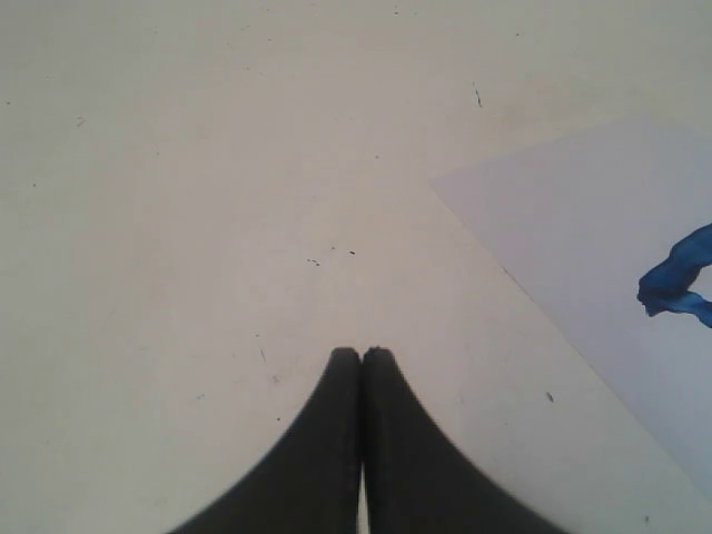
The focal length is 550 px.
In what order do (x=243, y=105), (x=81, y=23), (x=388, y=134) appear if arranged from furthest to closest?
(x=81, y=23) → (x=243, y=105) → (x=388, y=134)

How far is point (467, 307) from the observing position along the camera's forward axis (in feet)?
0.969

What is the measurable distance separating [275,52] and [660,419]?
435 millimetres

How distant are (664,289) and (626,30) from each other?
35.0cm

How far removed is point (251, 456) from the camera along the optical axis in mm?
238

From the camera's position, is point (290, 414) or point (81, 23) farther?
point (81, 23)

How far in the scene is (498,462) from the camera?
0.233 m

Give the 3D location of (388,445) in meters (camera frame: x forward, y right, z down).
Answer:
(0.079, 0.005, 0.029)

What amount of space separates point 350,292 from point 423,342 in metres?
0.051

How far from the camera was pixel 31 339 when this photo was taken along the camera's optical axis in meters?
0.285

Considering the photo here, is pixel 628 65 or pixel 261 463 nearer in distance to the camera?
pixel 261 463

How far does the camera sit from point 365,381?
9.9 cm

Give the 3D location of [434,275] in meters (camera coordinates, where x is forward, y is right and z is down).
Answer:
(0.313, 0.046, 0.019)

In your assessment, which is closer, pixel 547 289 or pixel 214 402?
pixel 214 402

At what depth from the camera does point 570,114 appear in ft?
1.433

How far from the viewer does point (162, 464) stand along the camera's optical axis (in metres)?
0.235

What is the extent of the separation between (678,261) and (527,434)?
153 mm

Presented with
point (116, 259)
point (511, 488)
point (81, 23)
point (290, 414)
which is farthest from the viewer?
point (81, 23)

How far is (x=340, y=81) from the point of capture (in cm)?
48.1

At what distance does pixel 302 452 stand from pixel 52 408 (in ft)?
0.745

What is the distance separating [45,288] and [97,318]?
4.3 cm

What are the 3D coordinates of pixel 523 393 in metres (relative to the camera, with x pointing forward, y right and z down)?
(0.257, 0.079, 0.071)

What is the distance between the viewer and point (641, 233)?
0.336 metres
